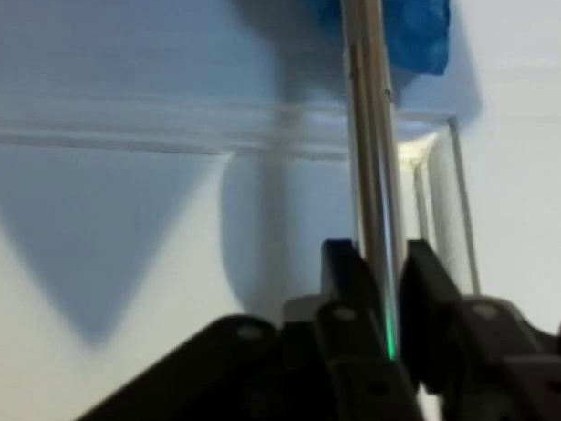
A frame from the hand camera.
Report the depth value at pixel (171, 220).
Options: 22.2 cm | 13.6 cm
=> 22.2 cm
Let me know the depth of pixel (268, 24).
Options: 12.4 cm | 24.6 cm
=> 24.6 cm
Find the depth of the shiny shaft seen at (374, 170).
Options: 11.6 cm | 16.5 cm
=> 16.5 cm
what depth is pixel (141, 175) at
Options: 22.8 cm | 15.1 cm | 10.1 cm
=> 22.8 cm
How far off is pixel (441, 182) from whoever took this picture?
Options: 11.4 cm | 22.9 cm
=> 22.9 cm
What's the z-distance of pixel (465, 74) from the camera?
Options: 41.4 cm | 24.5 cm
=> 24.5 cm
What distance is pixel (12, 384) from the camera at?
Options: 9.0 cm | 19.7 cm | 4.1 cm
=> 19.7 cm
